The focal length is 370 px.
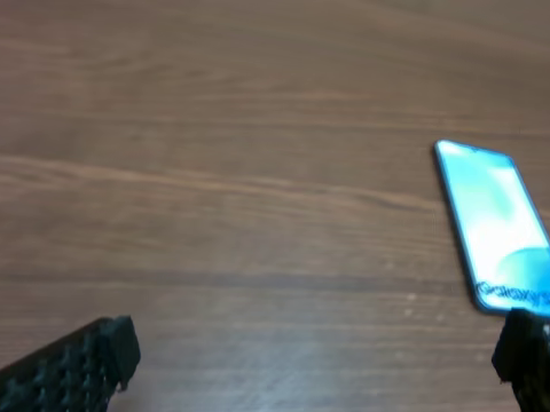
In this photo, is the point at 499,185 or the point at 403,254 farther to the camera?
the point at 499,185

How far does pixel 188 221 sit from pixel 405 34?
1.297ft

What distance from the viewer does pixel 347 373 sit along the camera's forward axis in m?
0.18

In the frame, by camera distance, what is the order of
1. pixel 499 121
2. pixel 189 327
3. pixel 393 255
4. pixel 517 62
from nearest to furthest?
pixel 189 327, pixel 393 255, pixel 499 121, pixel 517 62

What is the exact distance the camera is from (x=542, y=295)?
226 millimetres

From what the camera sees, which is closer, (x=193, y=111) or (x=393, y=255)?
(x=393, y=255)

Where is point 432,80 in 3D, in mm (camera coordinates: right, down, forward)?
(175, -140, 400)

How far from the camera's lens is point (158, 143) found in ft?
0.84

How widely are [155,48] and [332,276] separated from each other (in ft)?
0.82

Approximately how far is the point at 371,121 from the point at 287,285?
7.26 inches

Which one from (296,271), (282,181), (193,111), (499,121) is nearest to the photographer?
(296,271)

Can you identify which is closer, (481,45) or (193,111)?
(193,111)

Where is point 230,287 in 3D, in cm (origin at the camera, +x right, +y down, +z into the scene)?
(-2.3, 4.4, 20.1)

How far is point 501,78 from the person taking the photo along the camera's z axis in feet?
1.46

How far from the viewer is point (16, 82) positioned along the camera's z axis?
0.881 ft

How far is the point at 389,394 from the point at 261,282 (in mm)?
86

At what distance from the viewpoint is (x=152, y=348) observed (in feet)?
0.58

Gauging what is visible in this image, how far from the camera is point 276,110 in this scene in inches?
12.10

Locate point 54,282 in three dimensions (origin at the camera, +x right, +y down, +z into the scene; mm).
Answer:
(-106, 37, 187)

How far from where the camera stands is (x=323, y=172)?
0.27 metres

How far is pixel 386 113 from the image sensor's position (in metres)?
0.34

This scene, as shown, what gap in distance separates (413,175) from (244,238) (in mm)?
151

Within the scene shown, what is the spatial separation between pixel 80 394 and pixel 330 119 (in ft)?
0.89
